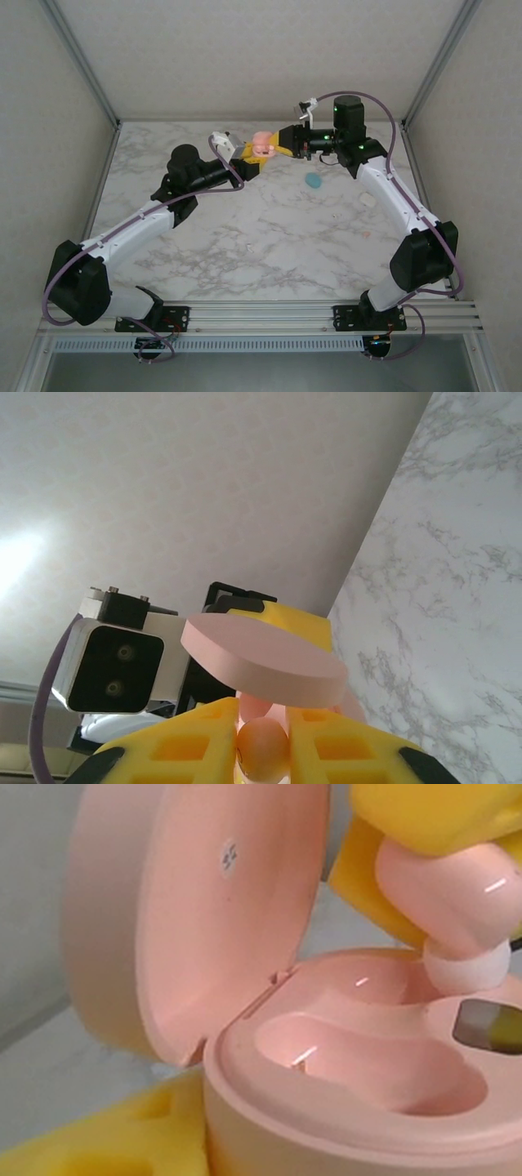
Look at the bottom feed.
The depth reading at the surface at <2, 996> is 25.0 in.
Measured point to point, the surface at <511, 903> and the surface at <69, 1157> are 2.2 in apart.
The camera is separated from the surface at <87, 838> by 2.6 in.
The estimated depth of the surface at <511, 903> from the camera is 3.5 in.
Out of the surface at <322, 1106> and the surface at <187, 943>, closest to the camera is the surface at <322, 1106>.
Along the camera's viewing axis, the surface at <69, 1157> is 2.9 in out.
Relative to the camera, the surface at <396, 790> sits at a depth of 3.4 in.
